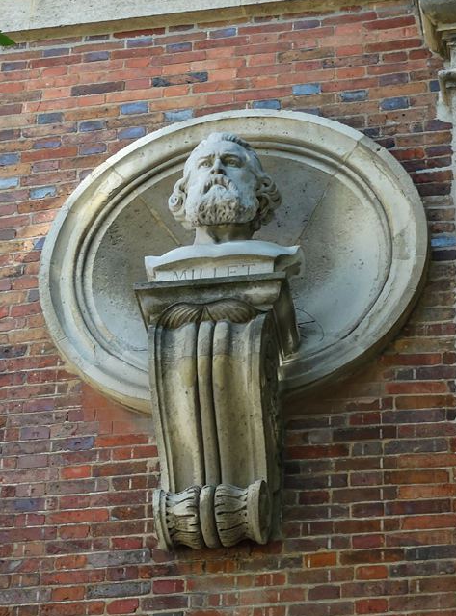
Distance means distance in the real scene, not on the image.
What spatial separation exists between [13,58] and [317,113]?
5.86 feet

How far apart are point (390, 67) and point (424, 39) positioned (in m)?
0.21

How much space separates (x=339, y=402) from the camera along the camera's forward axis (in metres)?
13.7

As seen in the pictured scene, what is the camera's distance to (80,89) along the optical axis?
15.8 m

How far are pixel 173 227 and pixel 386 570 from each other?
9.27ft

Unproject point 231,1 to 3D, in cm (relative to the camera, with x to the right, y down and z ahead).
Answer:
(2, -149, 1593)

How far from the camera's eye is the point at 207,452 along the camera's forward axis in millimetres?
13013

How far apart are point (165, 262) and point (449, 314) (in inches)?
49.1

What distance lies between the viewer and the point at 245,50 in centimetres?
1573

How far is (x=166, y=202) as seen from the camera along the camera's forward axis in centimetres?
1513

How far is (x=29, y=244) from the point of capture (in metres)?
15.0

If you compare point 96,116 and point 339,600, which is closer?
point 339,600

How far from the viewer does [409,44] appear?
15.5 meters

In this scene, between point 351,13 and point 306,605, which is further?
point 351,13

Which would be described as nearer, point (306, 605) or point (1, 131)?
point (306, 605)

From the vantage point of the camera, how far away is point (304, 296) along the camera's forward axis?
14.6 metres

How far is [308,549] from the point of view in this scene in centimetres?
1302

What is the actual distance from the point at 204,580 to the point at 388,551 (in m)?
0.75

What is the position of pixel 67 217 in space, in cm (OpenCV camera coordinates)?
(-73, -41, 1496)

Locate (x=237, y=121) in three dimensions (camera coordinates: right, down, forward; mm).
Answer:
(44, -858, 15129)

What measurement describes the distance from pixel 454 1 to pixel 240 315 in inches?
96.3
